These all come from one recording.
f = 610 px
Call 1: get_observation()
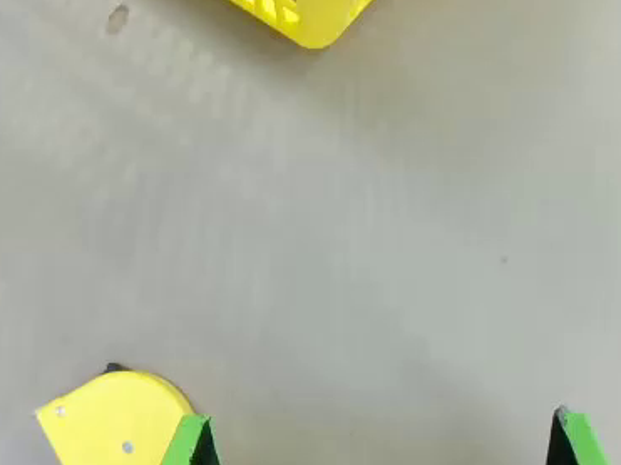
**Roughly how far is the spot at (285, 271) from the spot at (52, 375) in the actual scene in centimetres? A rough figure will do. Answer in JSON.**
{"answer_cm": 11}

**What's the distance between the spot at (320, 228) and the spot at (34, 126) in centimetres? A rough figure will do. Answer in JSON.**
{"answer_cm": 15}

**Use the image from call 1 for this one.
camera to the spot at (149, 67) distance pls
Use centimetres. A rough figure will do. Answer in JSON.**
{"answer_cm": 28}

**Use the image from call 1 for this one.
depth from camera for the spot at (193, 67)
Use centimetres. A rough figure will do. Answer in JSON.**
{"answer_cm": 28}

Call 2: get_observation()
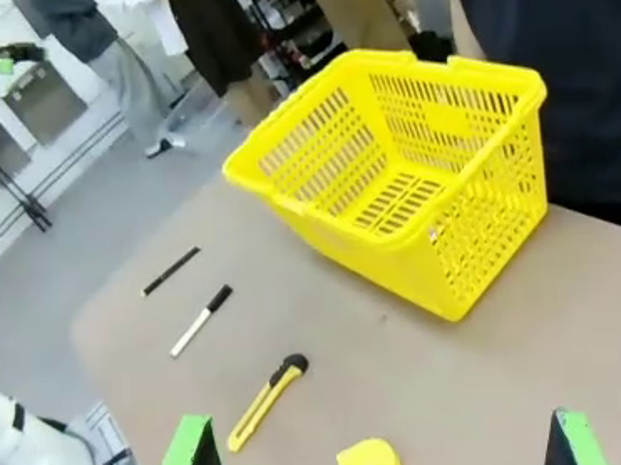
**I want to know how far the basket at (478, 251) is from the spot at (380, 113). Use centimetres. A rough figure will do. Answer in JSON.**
{"answer_cm": 31}

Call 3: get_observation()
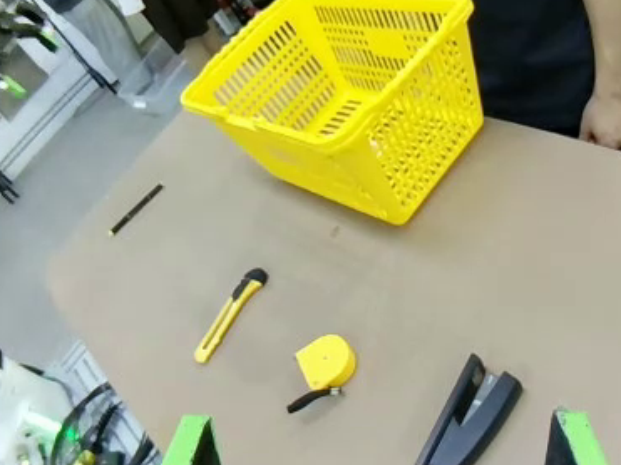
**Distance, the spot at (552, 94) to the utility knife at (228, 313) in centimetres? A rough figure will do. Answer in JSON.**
{"answer_cm": 58}

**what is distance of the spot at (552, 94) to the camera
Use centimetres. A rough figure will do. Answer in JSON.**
{"answer_cm": 87}

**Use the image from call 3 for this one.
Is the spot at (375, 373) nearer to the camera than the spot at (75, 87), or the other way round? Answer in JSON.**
{"answer": "spot at (375, 373)"}

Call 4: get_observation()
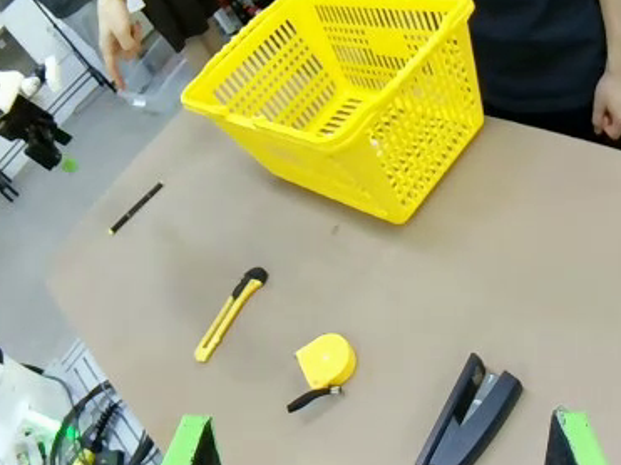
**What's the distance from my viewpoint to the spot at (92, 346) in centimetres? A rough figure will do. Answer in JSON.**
{"answer_cm": 91}

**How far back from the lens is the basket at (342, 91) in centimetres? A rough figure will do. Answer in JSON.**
{"answer_cm": 95}

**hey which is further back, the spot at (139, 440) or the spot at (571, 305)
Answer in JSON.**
{"answer": "spot at (139, 440)"}

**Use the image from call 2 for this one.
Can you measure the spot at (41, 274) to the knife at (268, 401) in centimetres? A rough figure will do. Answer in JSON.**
{"answer_cm": 326}

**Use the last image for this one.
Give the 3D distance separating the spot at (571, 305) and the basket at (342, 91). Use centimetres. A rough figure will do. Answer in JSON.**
{"answer_cm": 53}

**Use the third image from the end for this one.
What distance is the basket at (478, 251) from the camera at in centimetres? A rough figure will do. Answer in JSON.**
{"answer_cm": 62}

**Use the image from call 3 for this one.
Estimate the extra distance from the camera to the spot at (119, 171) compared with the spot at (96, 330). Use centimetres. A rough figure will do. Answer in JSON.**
{"answer_cm": 234}

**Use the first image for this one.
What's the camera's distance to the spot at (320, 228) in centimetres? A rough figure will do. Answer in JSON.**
{"answer_cm": 26}

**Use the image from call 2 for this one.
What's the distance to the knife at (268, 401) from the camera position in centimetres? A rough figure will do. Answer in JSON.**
{"answer_cm": 72}

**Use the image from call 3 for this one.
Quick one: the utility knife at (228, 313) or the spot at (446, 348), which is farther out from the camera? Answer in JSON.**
{"answer": "utility knife at (228, 313)"}

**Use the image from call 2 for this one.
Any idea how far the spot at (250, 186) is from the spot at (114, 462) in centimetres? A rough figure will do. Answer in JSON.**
{"answer_cm": 59}

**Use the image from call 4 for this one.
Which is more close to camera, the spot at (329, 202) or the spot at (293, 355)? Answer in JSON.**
{"answer": "spot at (293, 355)"}

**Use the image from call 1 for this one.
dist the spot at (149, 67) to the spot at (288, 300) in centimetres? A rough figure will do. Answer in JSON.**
{"answer_cm": 13}

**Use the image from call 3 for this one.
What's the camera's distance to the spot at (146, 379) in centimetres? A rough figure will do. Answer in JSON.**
{"answer_cm": 80}

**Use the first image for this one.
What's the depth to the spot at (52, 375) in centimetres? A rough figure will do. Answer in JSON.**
{"answer_cm": 25}

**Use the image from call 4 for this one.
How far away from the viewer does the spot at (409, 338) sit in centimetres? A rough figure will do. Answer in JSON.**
{"answer_cm": 63}

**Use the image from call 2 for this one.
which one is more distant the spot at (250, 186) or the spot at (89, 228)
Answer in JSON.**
{"answer": "spot at (89, 228)"}

